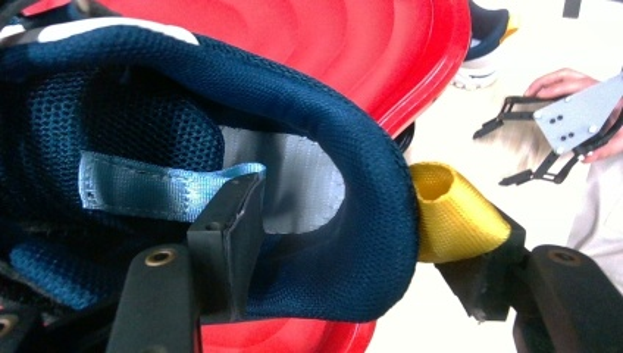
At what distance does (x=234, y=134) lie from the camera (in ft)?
0.425

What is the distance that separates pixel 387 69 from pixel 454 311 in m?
0.400

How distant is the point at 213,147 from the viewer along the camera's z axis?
119 millimetres

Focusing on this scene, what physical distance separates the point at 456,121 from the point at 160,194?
45.5 cm

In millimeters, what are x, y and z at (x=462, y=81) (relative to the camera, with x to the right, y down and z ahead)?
(225, -142, 475)

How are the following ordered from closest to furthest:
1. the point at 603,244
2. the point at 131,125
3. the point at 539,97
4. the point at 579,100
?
1. the point at 131,125
2. the point at 579,100
3. the point at 539,97
4. the point at 603,244

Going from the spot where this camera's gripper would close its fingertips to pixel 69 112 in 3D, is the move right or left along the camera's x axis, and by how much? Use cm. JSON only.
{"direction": "left", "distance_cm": 9.1}

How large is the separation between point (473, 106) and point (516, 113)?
66 mm

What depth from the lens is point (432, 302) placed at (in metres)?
0.456

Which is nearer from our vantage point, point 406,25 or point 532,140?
point 406,25

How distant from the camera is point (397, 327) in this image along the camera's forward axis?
0.459m

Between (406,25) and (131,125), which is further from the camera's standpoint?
(406,25)

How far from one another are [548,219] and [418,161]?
0.642ft

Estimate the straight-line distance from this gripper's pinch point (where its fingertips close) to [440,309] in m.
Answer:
0.423

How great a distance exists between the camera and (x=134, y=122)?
11.2cm

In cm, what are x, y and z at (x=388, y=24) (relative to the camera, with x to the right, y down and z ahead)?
(4.6, -9.1, 18.9)

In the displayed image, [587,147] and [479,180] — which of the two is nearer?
[587,147]

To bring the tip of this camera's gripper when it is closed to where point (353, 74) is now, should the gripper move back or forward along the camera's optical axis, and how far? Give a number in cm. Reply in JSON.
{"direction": "forward", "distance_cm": 7.4}

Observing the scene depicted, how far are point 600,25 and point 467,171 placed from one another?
28.2cm

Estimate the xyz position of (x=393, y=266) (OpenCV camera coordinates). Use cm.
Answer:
(2.2, 2.4, 8.6)

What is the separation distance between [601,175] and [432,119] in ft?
0.938

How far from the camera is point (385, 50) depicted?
0.188 metres

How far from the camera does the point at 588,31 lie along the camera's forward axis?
0.460m

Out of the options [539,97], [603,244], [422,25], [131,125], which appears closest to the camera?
[131,125]

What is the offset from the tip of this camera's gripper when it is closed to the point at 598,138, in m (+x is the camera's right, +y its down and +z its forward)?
(0.299, -0.048, 0.227)

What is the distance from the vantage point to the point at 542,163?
0.405 m

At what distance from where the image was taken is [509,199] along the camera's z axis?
453mm
